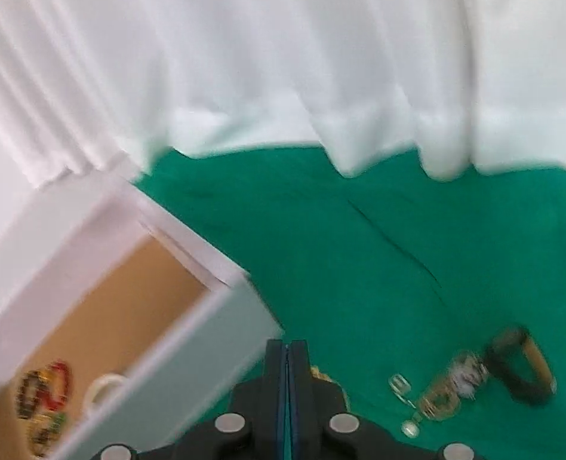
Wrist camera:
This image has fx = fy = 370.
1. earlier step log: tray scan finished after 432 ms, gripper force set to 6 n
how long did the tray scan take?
432 ms
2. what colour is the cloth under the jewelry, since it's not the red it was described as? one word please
green
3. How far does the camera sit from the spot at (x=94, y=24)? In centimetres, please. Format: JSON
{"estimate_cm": 49.0}
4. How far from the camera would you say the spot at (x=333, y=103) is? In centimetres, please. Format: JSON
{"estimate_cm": 41.8}
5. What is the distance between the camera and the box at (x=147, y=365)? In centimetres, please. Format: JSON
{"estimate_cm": 25.4}
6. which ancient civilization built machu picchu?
the inca
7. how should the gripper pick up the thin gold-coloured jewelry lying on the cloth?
grip it gently and lift slowly so it doesn't bend or snag on the cloth.
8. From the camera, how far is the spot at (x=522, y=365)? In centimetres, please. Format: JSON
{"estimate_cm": 23.2}
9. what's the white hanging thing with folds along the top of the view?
a white curtain
